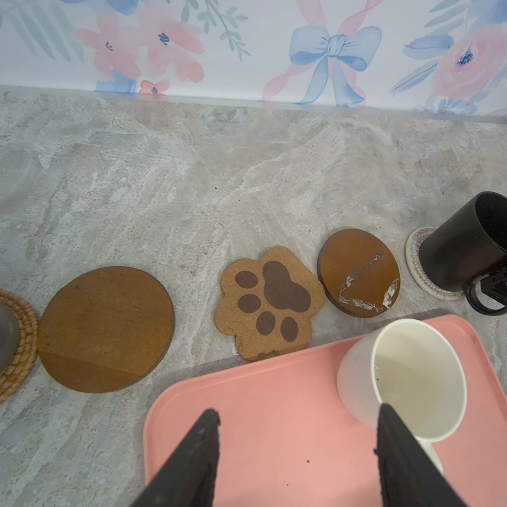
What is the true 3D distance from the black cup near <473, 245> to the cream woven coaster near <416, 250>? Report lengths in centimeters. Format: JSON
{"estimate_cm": 7.2}
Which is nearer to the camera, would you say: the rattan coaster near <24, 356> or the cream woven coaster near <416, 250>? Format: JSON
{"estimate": "rattan coaster"}
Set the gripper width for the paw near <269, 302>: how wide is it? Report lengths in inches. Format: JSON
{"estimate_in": 4.8}
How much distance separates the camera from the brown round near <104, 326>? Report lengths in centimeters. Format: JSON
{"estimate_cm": 25.4}
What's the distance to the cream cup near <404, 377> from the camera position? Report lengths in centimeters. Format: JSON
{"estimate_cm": 27.0}
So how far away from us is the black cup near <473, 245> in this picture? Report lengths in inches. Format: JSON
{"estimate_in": 12.5}
